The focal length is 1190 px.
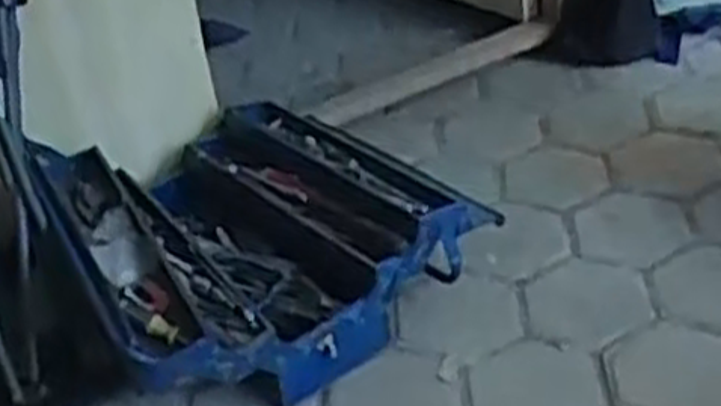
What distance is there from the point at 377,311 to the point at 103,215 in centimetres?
44.2

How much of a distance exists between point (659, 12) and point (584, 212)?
523 mm

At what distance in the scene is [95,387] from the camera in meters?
1.731

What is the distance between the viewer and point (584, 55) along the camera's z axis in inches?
84.16

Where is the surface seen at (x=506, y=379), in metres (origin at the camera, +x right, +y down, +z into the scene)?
(0.202, 0.244, 1.651)

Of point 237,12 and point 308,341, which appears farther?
point 237,12

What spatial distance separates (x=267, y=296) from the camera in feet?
5.737

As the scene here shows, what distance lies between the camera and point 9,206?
1720mm

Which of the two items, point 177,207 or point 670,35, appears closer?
point 177,207

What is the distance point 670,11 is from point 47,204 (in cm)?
121.4

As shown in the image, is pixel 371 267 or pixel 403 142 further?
pixel 403 142

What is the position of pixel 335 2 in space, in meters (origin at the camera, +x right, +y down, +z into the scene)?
(-0.052, -0.421, 2.495)

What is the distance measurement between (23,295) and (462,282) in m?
0.644

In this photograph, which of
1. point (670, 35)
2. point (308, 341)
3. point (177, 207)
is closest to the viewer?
point (308, 341)

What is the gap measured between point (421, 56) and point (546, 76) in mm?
413

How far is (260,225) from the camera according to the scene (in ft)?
6.259

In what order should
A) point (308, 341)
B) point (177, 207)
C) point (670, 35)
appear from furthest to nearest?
1. point (670, 35)
2. point (177, 207)
3. point (308, 341)

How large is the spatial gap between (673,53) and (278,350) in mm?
1025

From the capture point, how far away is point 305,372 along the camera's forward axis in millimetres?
1668

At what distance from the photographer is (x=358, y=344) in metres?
1.691

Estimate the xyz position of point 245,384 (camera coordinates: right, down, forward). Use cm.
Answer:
(-15.7, 24.6, 162.6)

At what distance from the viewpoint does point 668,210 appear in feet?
6.174

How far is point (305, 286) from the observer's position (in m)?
1.800
